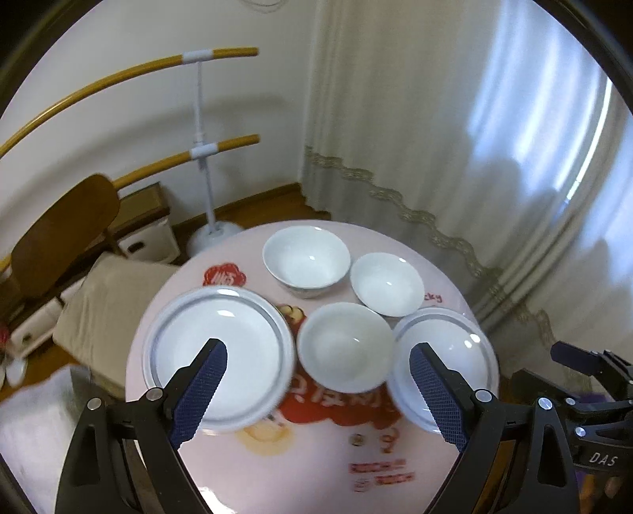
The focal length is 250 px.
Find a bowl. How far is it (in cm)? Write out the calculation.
Position in the image: (344, 356)
Edge pixels: (296, 341), (393, 353)
Size in pixels = sqrt((393 - 296)^2 + (353 - 341)^2) = 98 px
True size: about 13.8 cm
Depth = focal length * true size / size in pixels = 250 * 13.8 / 98 = 35.2 cm
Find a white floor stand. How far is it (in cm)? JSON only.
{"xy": [205, 158], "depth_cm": 96.2}
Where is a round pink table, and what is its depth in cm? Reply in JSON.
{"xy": [277, 466], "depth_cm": 25.7}
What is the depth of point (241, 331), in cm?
35.8
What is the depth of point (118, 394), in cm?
48.5
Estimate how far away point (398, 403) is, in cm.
31.0
